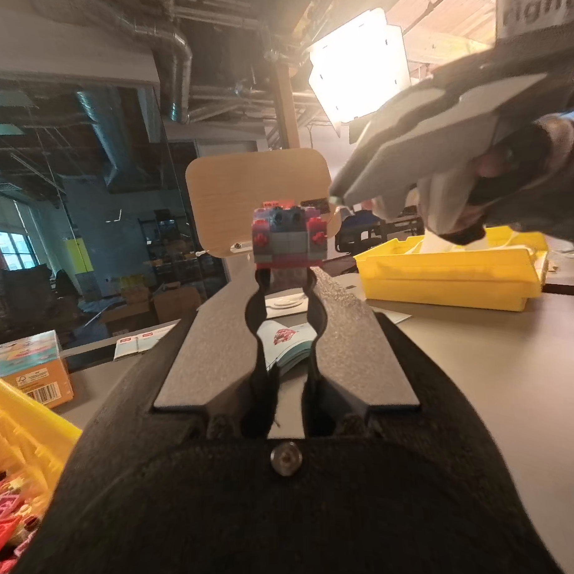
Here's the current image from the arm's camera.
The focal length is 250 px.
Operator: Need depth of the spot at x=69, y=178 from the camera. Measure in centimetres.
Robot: Roughly 457.7 centimetres from the viewpoint.
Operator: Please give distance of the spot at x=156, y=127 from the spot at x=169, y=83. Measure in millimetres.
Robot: approx 665 millimetres
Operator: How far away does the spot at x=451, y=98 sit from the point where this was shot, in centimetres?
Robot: It's about 13.5 centimetres away.
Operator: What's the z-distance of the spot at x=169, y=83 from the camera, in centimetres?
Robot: Close to 275.4 centimetres.
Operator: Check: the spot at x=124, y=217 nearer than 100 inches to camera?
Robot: no
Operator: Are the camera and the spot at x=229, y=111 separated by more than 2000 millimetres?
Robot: yes
